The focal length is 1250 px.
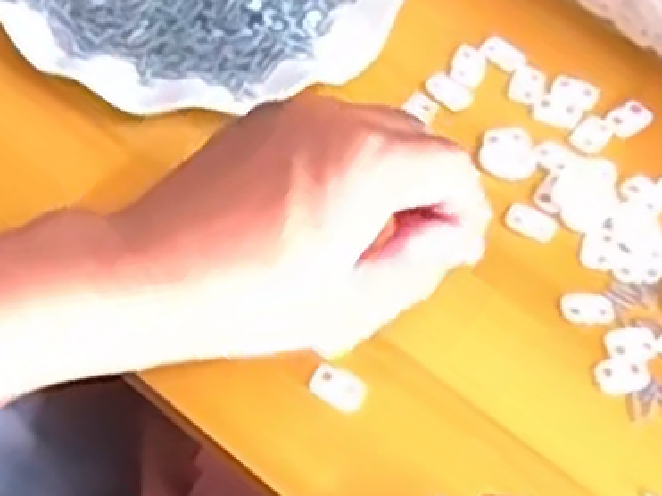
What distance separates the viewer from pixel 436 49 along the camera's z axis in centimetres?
55.1

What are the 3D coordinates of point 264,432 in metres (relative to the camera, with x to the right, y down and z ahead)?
(-0.023, 0.066, 0.443)

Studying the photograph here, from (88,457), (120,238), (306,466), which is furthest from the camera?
(88,457)

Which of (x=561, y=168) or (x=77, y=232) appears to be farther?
(x=561, y=168)

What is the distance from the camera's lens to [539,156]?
0.527 meters

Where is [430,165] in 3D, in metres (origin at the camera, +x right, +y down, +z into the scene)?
(0.032, -0.027, 0.414)

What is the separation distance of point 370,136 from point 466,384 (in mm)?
119

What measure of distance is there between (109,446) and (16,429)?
8.0 centimetres

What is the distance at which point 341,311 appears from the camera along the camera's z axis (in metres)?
0.413

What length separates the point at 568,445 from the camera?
464 mm

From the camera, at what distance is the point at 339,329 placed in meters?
0.416

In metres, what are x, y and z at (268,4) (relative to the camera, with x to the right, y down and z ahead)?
(-0.027, -0.102, 0.530)

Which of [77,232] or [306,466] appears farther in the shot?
[306,466]

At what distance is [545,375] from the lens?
1.558 ft

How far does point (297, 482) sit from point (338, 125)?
0.129m

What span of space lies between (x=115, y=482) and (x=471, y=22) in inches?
11.20

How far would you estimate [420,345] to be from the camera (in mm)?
473

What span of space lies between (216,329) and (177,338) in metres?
0.013

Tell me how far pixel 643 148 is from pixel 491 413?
13.9cm

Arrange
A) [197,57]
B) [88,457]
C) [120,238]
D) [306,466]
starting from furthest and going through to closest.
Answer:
[88,457]
[197,57]
[306,466]
[120,238]

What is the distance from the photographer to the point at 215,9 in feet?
1.731

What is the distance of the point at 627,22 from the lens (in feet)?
1.788

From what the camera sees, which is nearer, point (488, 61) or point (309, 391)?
point (309, 391)
